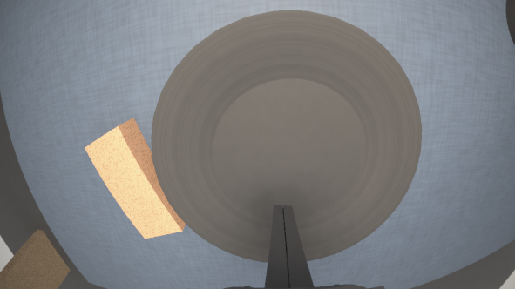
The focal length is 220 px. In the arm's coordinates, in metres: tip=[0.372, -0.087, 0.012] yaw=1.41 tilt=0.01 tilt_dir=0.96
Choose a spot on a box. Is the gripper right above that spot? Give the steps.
Box: pixel (134, 179)
Going straight down, the gripper lands at: (278, 165)
Gap right in the picture: about -0.142 m
Gap up in the picture: about -0.007 m
Picture right, in the arm's axes = (cos(yaw), sin(yaw)) = (cos(1.41), sin(1.41)) = (0.160, 0.987)
Picture up, in the arm's axes = (-sin(yaw), cos(yaw)) = (-0.987, 0.160)
Move = gap right * picture right + gap up * picture up = -0.142 * (0.160, 0.987) + (-0.007) * (-0.987, 0.160) = (-0.016, -0.141) m
New position = tip + move = (0.372, -0.087) + (-0.016, -0.141) = (0.356, -0.228) m
Distance to move = sqrt((-0.016)^2 + (-0.141)^2) = 0.142 m
Lined up (within 0.02 m)? 0.142 >= 0.02, so no
